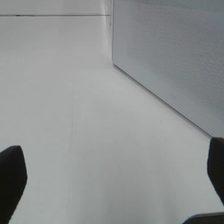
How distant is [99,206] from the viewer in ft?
1.119

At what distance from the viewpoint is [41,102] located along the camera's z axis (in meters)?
0.463

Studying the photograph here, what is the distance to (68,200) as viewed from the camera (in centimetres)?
34.7

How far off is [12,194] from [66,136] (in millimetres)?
306

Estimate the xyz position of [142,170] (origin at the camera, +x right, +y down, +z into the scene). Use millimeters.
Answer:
(50, 94, 374)

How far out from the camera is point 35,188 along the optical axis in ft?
1.175

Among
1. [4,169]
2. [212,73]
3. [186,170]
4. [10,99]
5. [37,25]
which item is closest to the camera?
[4,169]

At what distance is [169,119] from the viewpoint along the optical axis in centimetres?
43.6

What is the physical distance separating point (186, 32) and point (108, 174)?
0.802 ft

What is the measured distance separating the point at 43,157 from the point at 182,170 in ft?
0.751

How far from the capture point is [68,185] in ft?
1.182

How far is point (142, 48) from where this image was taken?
0.418 m

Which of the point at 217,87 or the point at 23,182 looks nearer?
the point at 23,182

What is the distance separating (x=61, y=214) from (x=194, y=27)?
31.9 centimetres

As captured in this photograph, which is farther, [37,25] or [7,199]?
[37,25]

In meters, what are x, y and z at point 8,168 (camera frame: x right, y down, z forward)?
(-0.046, 0.025, 0.106)

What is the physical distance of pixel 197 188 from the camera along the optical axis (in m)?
0.357
